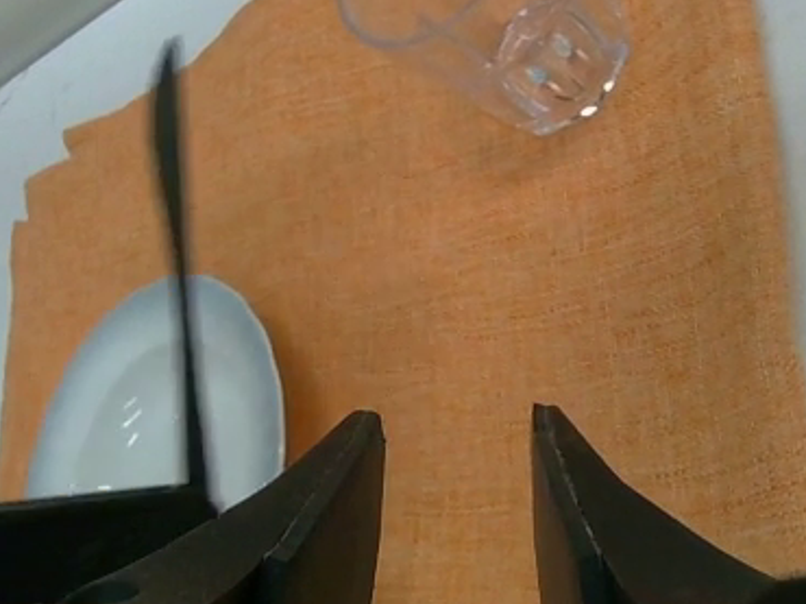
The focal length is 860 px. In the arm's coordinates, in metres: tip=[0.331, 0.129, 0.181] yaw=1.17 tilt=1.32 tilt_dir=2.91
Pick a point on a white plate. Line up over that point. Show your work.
White plate: pixel (112, 430)
Spot straight below the gripper: (738, 534)
Gap right in the picture ≈ -0.290 m
Gap up in the picture ≈ 0.071 m
Picture right, in the arm's axes = (cos(yaw), sin(yaw)) = (cos(1.17), sin(1.17)) = (0.390, 0.921)
Picture up, in the arm's axes = (-sin(yaw), cos(yaw)) = (-0.921, 0.390)
Move = gap right · picture right + gap up · picture up = -0.290 · (0.390, 0.921) + 0.071 · (-0.921, 0.390) = (-0.178, -0.239) m
Goal = tip + move = (0.331, 0.129) + (-0.178, -0.239) = (0.153, -0.110) m
Distance to move = √((-0.178)² + (-0.239)²) = 0.298 m
Already lined up (within 0.02 m)? 0.298 ≥ 0.02, so no
